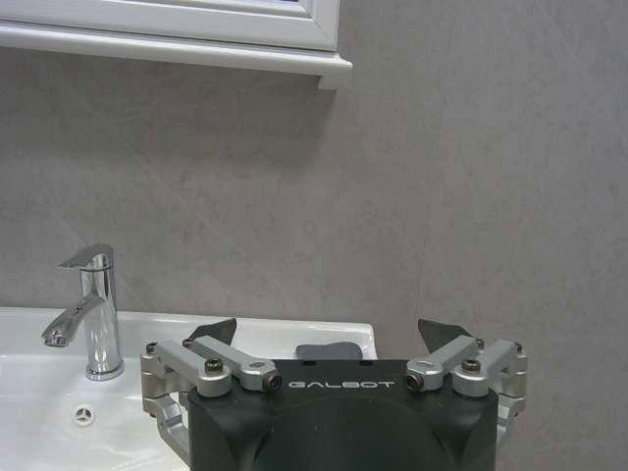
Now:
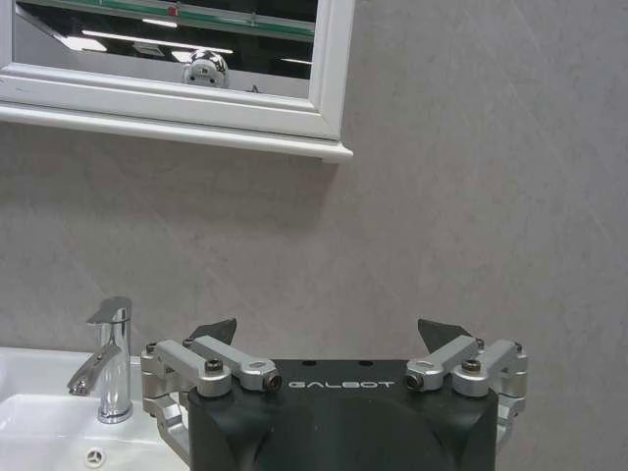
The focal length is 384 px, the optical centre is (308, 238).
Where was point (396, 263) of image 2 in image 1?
[404, 201]
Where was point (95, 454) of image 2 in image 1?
[84, 412]
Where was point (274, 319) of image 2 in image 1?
[272, 267]
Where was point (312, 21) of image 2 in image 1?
out of view
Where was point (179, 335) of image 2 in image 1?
[170, 287]
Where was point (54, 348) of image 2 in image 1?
[37, 306]
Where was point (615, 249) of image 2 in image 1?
out of view
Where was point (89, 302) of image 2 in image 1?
[70, 255]
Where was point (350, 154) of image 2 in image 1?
[349, 66]
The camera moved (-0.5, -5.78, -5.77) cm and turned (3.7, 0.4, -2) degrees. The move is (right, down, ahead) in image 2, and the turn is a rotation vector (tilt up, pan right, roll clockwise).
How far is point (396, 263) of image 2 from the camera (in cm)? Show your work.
Same point in image 1: (404, 201)
Lens distortion: small
Corrected for the turn = (404, 201) rotated by (-3.7, -0.4, 2) degrees = (402, 229)
Parallax in y = 229 − 263 = -34 px
Pixels from centre = 229 − 238 = -9 px
Depth = (focal length × move down − pixels from centre × move ahead) ÷ parallax = (384 × (-5.78) − (-9) × (-5.77)) ÷ (-34) = (-2219.52 − 51.93) ÷ (-34) = -2271.45 ÷ (-34) = 66.8 cm
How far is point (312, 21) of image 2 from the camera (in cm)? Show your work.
Same point in image 1: out of view, so can't triangulate
Depth by eye ≈ 52.8 cm
